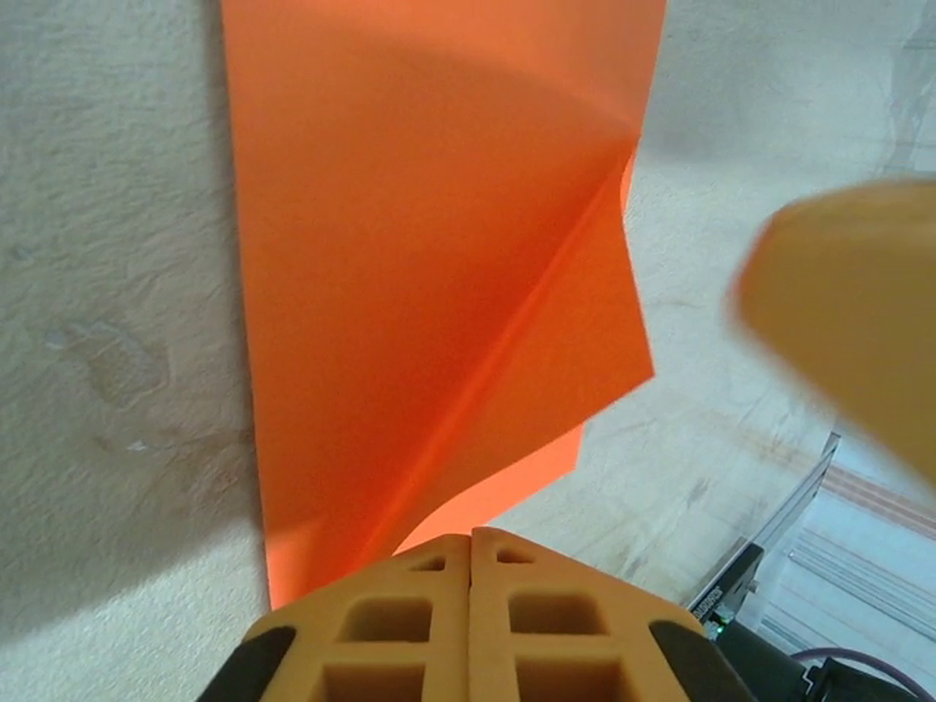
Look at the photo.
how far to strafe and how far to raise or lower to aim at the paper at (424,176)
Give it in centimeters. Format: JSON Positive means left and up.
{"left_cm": 0.7, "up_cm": 5.6}
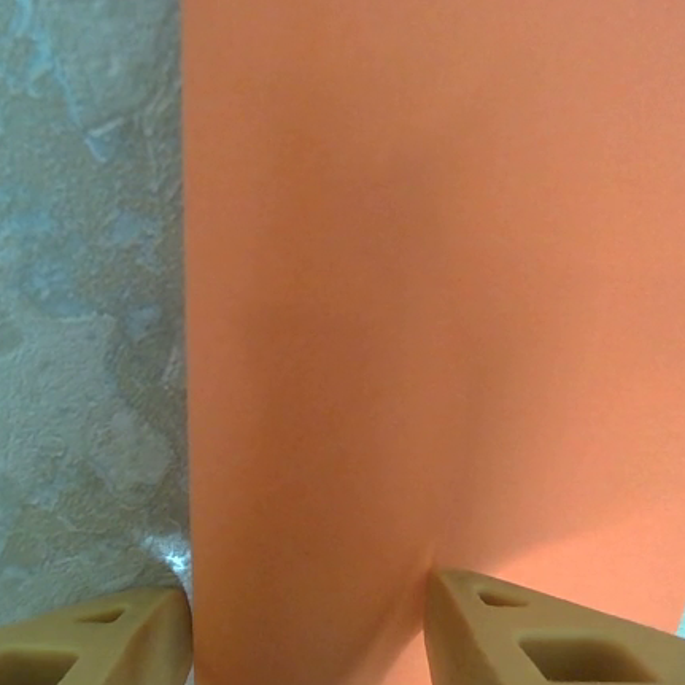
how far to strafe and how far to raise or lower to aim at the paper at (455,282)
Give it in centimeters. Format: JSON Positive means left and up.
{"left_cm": -1.9, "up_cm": 4.9}
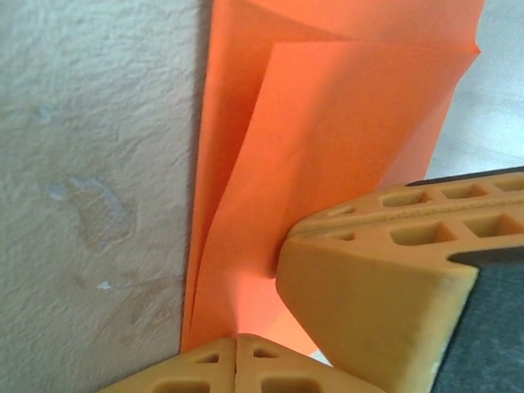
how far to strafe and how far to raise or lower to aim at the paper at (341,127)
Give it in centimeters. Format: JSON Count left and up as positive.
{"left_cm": -2.4, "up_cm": 5.2}
